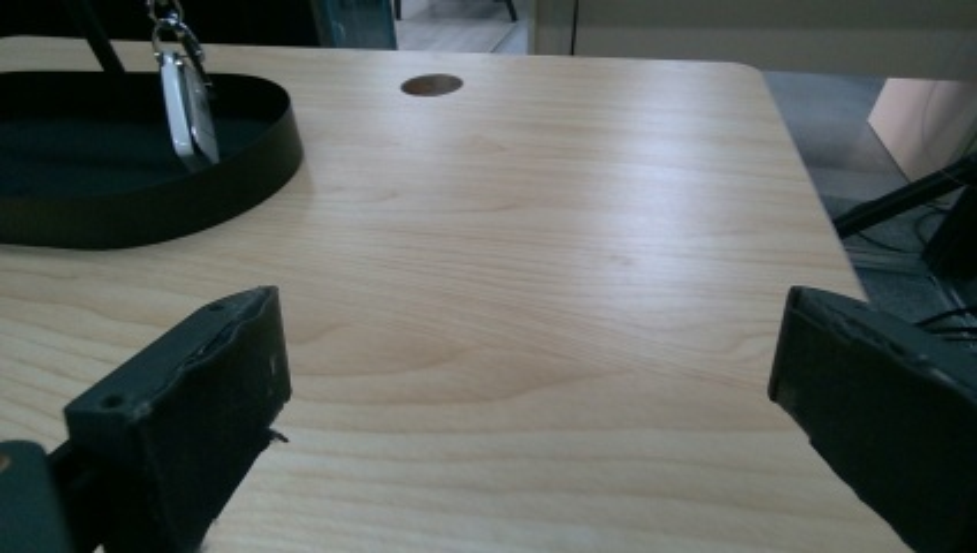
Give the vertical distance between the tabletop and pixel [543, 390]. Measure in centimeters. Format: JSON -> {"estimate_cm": 0.0}
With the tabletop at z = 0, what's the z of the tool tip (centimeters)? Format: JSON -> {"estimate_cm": 6.0}
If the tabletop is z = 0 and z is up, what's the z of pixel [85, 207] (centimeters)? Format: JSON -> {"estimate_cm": 2.4}
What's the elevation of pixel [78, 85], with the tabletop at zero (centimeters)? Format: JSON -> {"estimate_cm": 2.4}
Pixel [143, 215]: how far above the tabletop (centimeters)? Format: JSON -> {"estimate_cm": 1.7}
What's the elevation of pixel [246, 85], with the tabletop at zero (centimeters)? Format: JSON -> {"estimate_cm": 2.6}
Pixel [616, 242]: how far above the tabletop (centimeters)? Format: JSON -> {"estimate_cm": 0.0}
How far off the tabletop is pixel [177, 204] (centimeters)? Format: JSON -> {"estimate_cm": 1.9}
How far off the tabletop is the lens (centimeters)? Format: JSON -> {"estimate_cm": 13.8}
